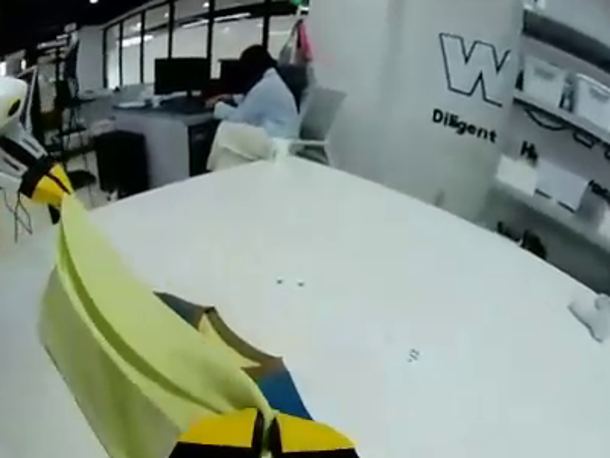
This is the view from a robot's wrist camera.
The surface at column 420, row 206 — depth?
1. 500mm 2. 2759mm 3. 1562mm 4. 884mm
4

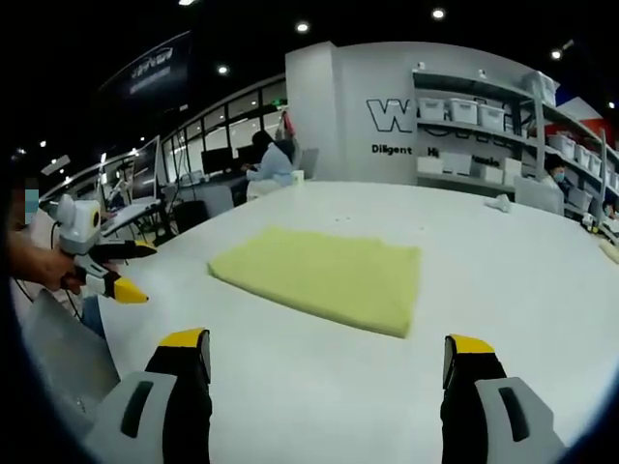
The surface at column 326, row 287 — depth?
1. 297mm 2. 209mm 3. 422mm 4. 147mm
1

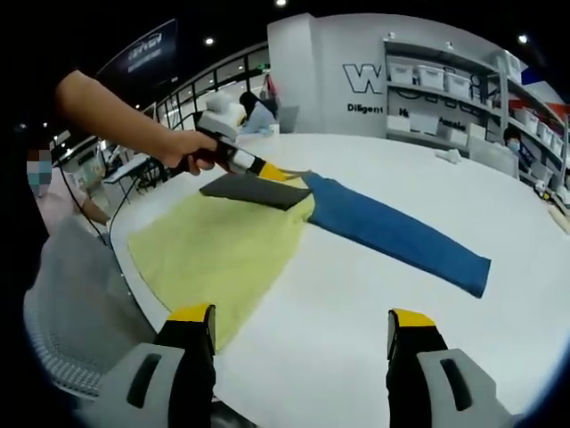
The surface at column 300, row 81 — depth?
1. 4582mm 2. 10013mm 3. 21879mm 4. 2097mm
4

